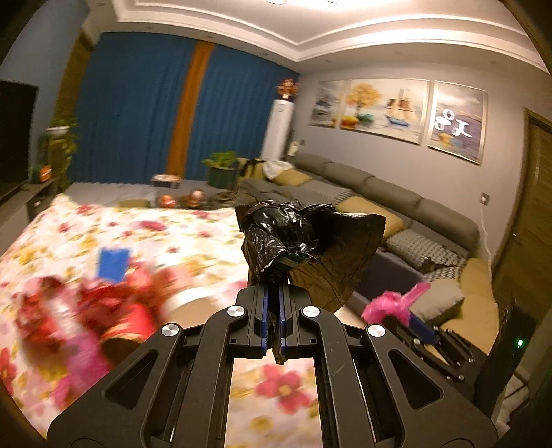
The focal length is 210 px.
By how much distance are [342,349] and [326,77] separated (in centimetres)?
361.4

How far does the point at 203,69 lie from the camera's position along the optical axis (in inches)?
97.78

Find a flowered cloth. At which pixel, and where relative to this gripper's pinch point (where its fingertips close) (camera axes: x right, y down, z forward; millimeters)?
[155,234], offset (-305, 4, 354)

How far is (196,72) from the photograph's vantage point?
2454 mm

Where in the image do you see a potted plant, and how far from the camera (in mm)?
(222, 168), 1376 mm

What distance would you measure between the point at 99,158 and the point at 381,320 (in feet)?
11.464

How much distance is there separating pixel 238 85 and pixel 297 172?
1.778 m

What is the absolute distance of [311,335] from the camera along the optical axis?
7.3 cm

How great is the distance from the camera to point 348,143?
8.063ft

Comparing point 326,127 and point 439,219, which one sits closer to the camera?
point 439,219

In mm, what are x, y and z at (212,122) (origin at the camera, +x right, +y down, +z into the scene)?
(-958, -1520, 2939)

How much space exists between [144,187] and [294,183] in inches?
84.54

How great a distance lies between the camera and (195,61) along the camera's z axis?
2.356 meters

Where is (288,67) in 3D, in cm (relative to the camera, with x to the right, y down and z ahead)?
(27.1, -272.7, 303.5)

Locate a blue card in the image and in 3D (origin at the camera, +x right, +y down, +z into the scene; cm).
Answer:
[113,264], at (-31.3, 8.7, 31.8)

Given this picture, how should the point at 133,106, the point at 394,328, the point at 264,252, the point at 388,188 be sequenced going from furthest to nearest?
the point at 133,106 → the point at 388,188 → the point at 394,328 → the point at 264,252

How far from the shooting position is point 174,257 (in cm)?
42.4

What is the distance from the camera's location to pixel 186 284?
0.227m

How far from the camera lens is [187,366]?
61 mm

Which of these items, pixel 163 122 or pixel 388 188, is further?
pixel 163 122

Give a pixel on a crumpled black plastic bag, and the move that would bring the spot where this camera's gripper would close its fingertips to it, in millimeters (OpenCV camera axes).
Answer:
(293, 234), offset (13, -26, -2)
